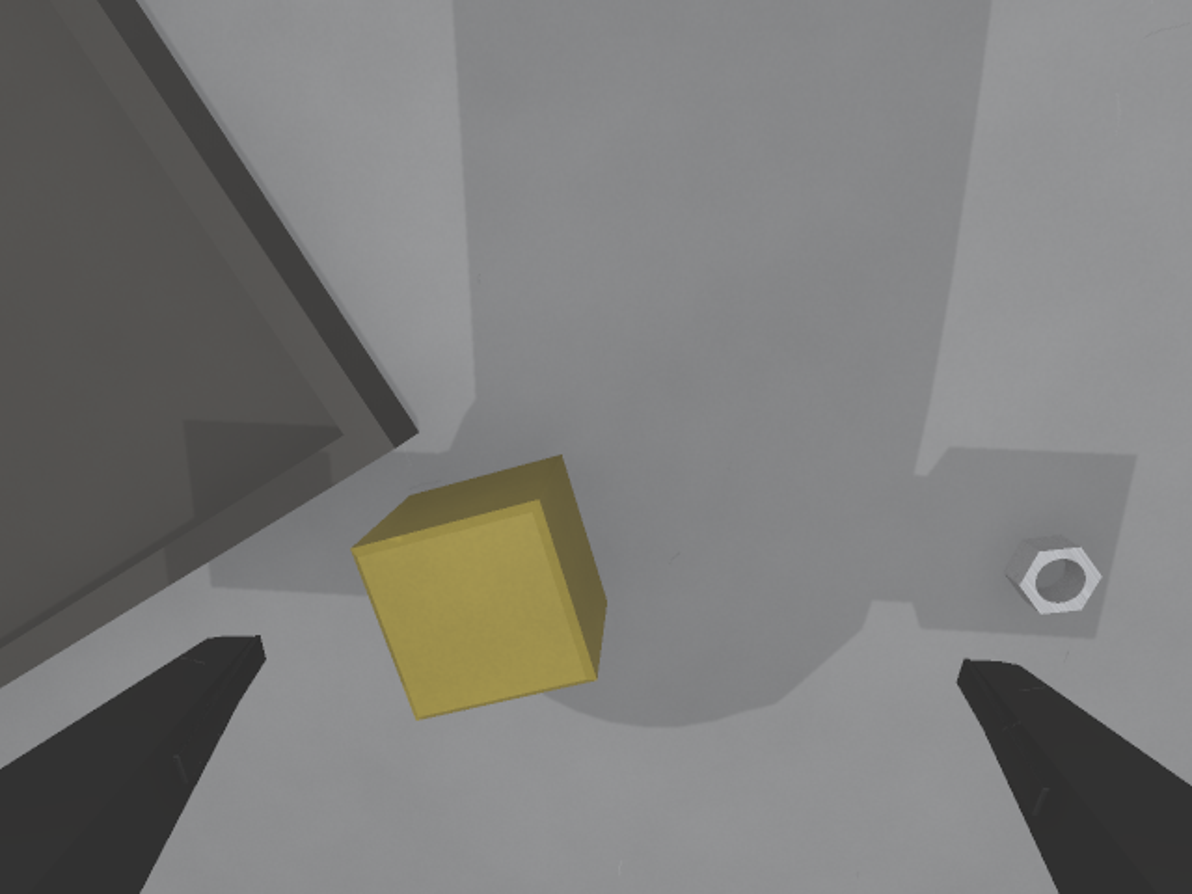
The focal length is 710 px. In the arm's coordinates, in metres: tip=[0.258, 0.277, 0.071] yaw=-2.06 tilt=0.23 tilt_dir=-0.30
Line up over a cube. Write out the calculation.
Cube: at (487, 589)
Where the gripper would land: (619, 552)
Offset right in the picture ≈ -0.020 m
Offset up in the picture ≈ 0.005 m (as if seen from straight overhead; perspective puts the point's pixel below the landing spot)
Picture right, in the arm's axes = (cos(yaw), sin(yaw)) = (cos(-2.06), sin(-2.06)) = (-0.470, -0.883)
Picture up, in the arm's axes = (-sin(yaw), cos(yaw)) = (0.883, -0.470)
Move = offset right * picture right + offset up * picture up = -0.020 * (-0.470, -0.883) + 0.005 * (0.883, -0.470) = (0.014, 0.015) m
Target = tip + move = (0.258, 0.277) + (0.014, 0.015) = (0.272, 0.292) m
Distance to move = sqrt(0.014^2 + 0.015^2) = 0.021 m
Lined up before the move (within 0.02 m)? 0.021 >= 0.02, so no
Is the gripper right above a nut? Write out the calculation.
Nut: at (1070, 582)
Where the gripper would land: (619, 552)
Offset right in the picture ≈ 0.088 m
Offset up in the picture ≈ -0.001 m
Picture right, in the arm's axes = (cos(yaw), sin(yaw)) = (cos(-2.06), sin(-2.06)) = (-0.470, -0.883)
Picture up, in the arm's axes = (-sin(yaw), cos(yaw)) = (0.883, -0.470)
Move = offset right * picture right + offset up * picture up = 0.088 * (-0.470, -0.883) + (-0.001) * (0.883, -0.470) = (-0.042, -0.077) m
Target = tip + move = (0.258, 0.277) + (-0.042, -0.077) = (0.216, 0.200) m
Distance to move = sqrt((-0.042)^2 + (-0.077)^2) = 0.088 m
Lined up (within 0.02 m)? 0.088 >= 0.02, so no
